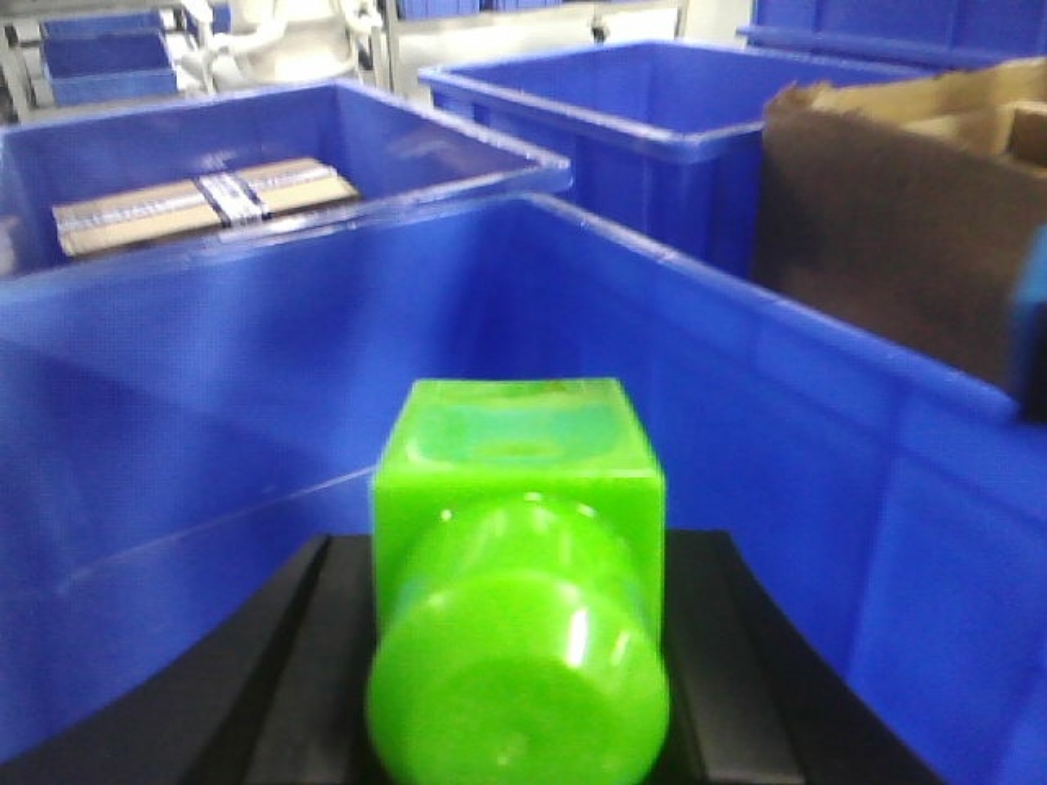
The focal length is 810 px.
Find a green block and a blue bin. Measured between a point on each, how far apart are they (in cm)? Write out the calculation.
Green block: pixel (517, 671), depth ≈ 7.5 cm
Blue bin: pixel (202, 399), depth ≈ 43.8 cm
Offset across the image ≈ 16.5 cm
Depth offset = 43.8 - 7.5 = 36.3 cm
Distance = √(offset across the image² + depth offset²) = √(16.5² + 36.3²) = 39.9 cm
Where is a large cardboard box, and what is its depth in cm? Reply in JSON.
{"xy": [903, 200], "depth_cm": 45.2}
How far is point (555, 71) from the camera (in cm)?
93.0
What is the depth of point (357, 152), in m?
0.828
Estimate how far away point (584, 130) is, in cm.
65.5
